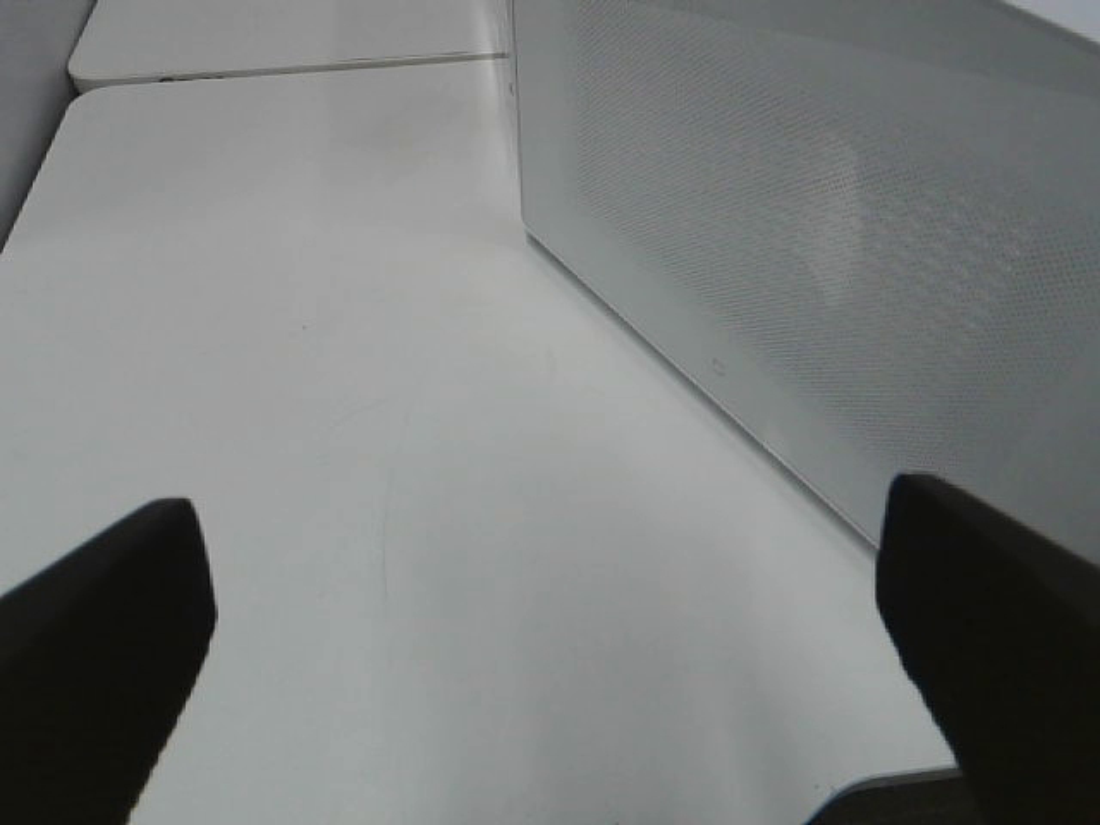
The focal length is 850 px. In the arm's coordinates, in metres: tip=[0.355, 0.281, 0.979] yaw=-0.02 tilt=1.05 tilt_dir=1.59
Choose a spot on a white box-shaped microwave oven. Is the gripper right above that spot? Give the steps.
White box-shaped microwave oven: pixel (834, 198)
Spot straight below the gripper: below the image
Gap right in the image ~ 0.104 m
Gap up in the image ~ 0.200 m
Image right, in the arm's axes = (cos(yaw), sin(yaw)) = (cos(-0.02), sin(-0.02)) = (1.000, -0.020)
Image up, in the arm's axes = (-sin(yaw), cos(yaw)) = (0.020, 1.000)
Move = gap right * image right + gap up * image up = 0.104 * (1.000, -0.020) + 0.200 * (0.020, 1.000) = (0.108, 0.198) m
New position = tip + move = (0.355, 0.281) + (0.108, 0.198) = (0.463, 0.479) m
Distance to move = sqrt(0.108**2 + 0.198**2) = 0.226 m
Lined up (within 0.02 m)? 0.226 >= 0.02, so no
